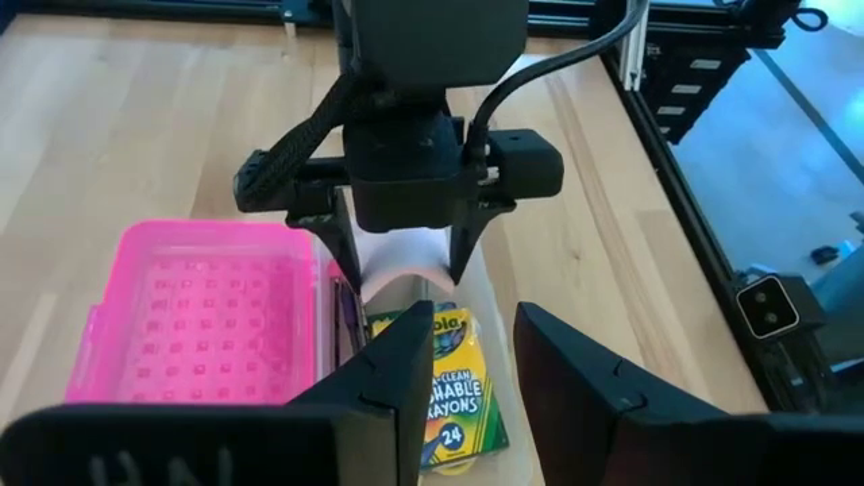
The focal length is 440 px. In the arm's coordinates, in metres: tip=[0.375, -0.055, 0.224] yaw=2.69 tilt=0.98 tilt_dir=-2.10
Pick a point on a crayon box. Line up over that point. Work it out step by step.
Crayon box: pixel (452, 392)
Where the gripper would land: (412, 474)
Offset right in the image: about 0.022 m
Offset up in the image: about 0.043 m
Image right, in the arm's axes = (cos(yaw), sin(yaw)) = (cos(2.69), sin(2.69)) = (-0.900, 0.436)
Image up, in the arm's axes = (-sin(yaw), cos(yaw)) = (-0.436, -0.900)
Move = offset right * image right + offset up * image up = 0.022 * (-0.900, 0.436) + 0.043 * (-0.436, -0.900) = (-0.039, -0.029) m
New position = tip + move = (0.375, -0.055) + (-0.039, -0.029) = (0.336, -0.084) m
Distance to move = sqrt((-0.039)^2 + (-0.029)^2) = 0.049 m
Lined up before the move (within 0.02 m)? 0.049 >= 0.02, so no
